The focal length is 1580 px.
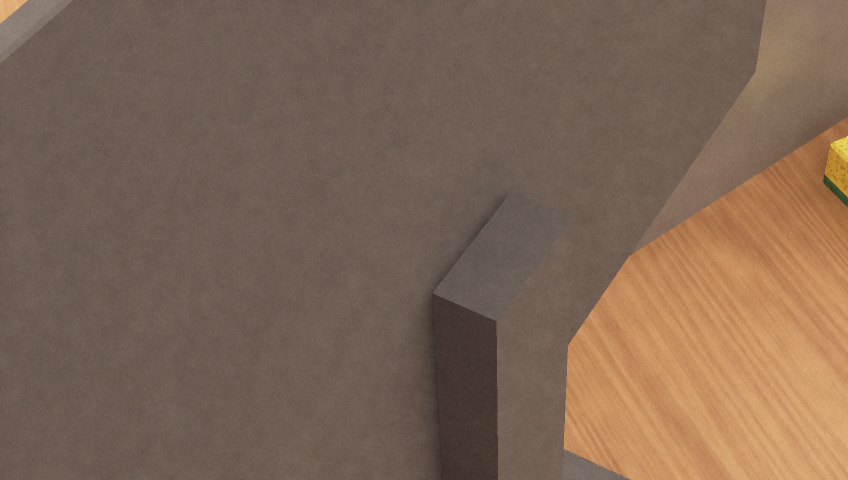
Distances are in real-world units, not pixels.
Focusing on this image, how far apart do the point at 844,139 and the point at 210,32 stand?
64.0 cm

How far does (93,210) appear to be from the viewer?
346 millimetres

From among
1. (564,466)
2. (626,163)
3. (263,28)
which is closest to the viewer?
(263,28)

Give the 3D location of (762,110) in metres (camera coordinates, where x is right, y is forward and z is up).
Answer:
(0.196, 0.916, 0.075)

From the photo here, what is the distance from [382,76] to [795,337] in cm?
48.9

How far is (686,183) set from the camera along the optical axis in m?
0.910

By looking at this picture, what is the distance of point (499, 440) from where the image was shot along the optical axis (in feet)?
1.897

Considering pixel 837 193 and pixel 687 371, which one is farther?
pixel 837 193

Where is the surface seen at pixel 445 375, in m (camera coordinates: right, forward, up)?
(0.008, 0.566, -0.048)

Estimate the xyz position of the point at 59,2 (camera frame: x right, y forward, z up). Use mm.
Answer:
(-72, 312, 47)

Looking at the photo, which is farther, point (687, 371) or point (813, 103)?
point (813, 103)

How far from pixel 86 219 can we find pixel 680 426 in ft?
1.780

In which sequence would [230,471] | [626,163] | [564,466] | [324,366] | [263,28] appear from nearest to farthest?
[263,28] < [230,471] < [324,366] < [626,163] < [564,466]

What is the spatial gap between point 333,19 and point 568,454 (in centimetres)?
44.9

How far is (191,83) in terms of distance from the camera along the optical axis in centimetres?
36.2

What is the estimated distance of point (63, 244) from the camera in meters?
0.341

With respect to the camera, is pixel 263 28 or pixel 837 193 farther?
pixel 837 193

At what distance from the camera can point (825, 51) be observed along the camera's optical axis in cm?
92.2

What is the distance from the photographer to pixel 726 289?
89.8 centimetres

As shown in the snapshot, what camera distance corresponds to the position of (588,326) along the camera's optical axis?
88.4 centimetres

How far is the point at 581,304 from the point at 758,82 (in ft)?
0.834

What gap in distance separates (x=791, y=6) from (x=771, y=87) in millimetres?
56

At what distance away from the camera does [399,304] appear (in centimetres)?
51.8
